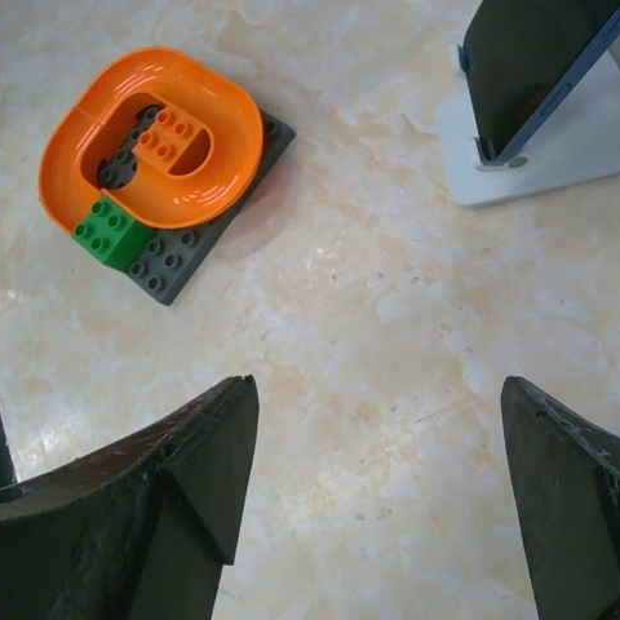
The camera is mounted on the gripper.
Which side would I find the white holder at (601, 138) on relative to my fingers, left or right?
right

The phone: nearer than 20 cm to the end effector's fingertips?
yes

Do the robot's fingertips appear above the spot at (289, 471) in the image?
yes

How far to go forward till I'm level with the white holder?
~16.7 cm

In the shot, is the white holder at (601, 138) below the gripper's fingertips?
no

